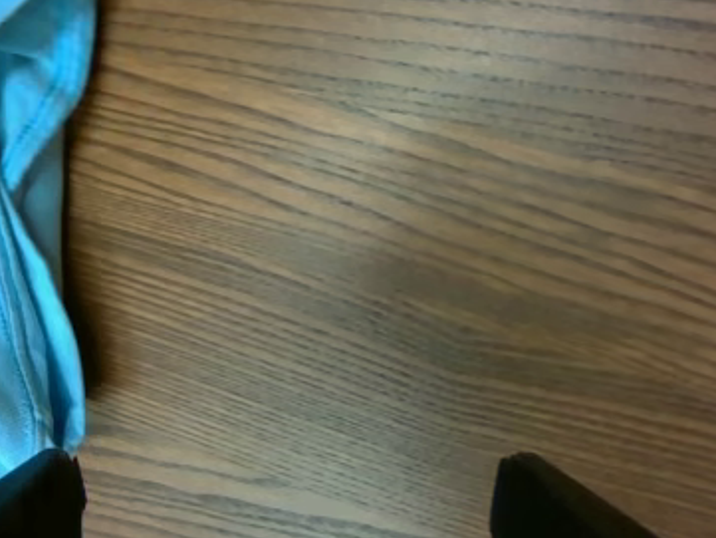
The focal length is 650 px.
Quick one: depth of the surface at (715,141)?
I'd estimate 9.3 inches.

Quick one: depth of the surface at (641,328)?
I'd estimate 9.9 inches.

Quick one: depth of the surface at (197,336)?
I'd estimate 10.9 inches.

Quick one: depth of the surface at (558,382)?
I'd estimate 10.2 inches.

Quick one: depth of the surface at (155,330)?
I'd estimate 10.9 inches.

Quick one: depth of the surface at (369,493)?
I'd estimate 11.0 inches.

